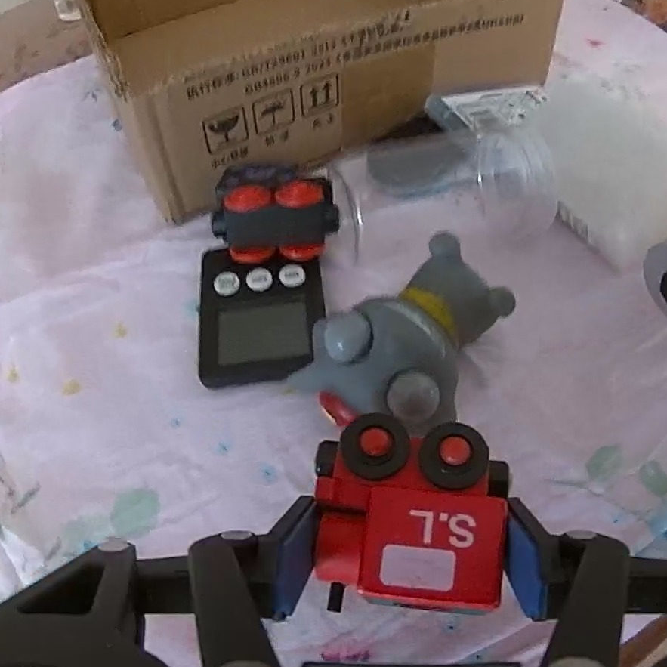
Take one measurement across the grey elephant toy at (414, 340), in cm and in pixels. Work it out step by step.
True span ≈ 7.1 cm
Opposite edges: (336, 421), (478, 275)
Apparent span = √((478 − 336)² + (421 − 275)²) = 204 px
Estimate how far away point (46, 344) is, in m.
0.21
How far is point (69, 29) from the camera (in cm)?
38.4
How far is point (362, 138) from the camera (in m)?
0.28
